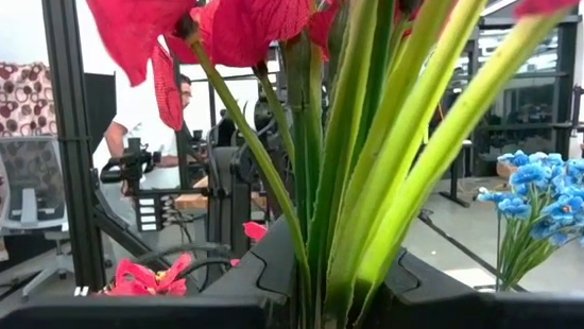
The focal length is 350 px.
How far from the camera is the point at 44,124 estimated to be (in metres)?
3.142

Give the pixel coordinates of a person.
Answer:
(149, 117)

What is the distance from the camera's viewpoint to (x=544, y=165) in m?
0.441

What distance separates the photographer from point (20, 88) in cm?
298.2

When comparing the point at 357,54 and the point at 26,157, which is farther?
the point at 26,157

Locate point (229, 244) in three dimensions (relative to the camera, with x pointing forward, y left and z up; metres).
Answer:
(0.389, 0.070, -0.090)

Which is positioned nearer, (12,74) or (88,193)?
(88,193)

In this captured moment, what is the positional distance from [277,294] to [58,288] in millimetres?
3071

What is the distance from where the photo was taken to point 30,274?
103.91 inches

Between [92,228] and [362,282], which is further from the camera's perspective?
[92,228]

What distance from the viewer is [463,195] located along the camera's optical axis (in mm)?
4570

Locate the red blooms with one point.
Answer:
(239, 21)

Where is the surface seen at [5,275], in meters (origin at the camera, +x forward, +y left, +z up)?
(2.657, 2.242, -0.870)

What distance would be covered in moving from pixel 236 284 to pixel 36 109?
3.856 metres

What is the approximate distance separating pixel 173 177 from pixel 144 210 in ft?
0.754

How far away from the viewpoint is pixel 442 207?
13.825 feet

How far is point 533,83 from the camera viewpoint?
16.378 feet

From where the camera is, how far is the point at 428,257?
9.403ft

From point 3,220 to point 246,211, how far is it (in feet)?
9.247
